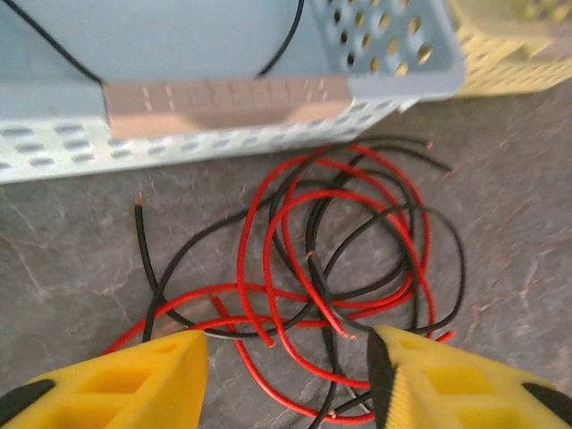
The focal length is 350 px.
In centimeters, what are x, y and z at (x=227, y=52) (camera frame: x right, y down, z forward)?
(-3.2, -9.5, 20.4)

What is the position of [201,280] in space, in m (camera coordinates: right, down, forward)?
(-0.039, 0.032, 0.172)

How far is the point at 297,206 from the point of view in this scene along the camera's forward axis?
7.84 inches

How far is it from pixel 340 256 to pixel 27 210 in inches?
6.13

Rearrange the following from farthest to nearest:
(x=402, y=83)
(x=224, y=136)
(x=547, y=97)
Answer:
(x=547, y=97) > (x=224, y=136) > (x=402, y=83)

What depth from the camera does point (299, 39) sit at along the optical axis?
224 mm

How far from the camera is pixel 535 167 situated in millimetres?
282

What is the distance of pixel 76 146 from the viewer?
131mm

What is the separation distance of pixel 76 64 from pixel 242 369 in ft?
0.541

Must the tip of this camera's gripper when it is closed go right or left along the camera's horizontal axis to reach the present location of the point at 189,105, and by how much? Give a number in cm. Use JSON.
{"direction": "left", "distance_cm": 2.8}

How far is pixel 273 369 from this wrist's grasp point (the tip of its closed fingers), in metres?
0.090

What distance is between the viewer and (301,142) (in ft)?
0.635

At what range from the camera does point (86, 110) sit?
0.091m

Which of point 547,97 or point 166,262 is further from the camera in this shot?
point 547,97

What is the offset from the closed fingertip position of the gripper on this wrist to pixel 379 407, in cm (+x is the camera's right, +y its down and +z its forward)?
(2.2, 1.1, -1.1)

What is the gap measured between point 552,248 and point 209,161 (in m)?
0.263

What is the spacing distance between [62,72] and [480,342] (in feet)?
0.925

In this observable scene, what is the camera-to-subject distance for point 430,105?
0.841 feet

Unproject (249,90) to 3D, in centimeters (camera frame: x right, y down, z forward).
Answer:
(-1.0, -3.9, 10.9)

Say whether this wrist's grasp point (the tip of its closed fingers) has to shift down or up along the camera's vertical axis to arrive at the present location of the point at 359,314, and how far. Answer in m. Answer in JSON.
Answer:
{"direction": "down", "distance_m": 0.020}

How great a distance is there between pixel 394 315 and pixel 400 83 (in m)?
0.131

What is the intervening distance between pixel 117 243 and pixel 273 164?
9.1cm

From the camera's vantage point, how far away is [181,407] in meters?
0.075

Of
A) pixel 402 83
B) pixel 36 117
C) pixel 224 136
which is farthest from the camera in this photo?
pixel 224 136

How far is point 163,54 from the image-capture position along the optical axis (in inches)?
7.46

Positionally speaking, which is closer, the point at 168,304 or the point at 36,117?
the point at 36,117

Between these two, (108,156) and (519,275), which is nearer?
(108,156)
